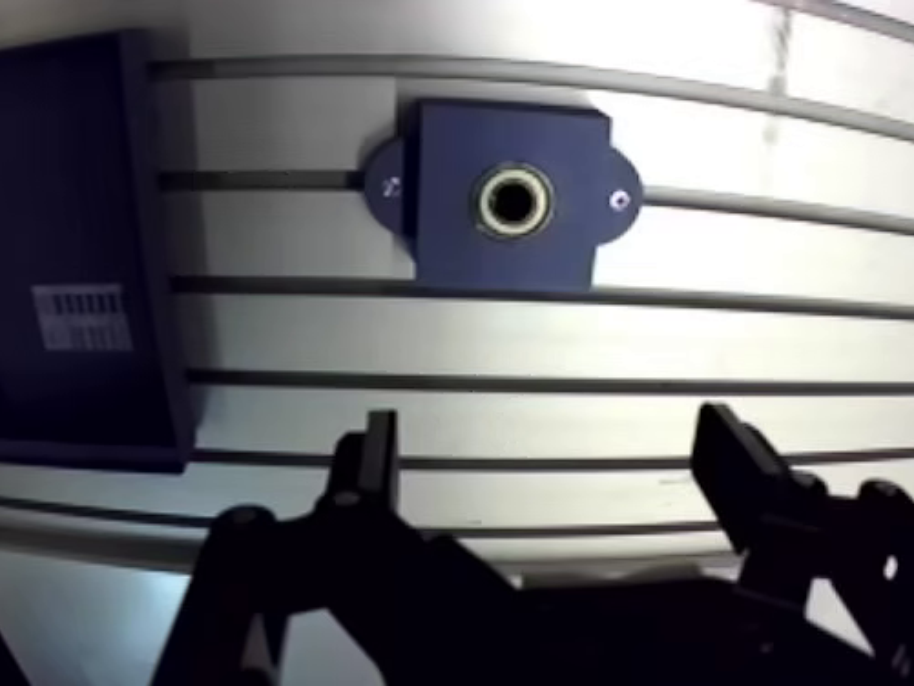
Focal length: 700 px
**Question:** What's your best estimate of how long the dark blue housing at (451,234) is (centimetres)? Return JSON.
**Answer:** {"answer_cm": 12.1}

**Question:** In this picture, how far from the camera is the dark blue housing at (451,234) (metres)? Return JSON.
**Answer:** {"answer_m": 0.278}

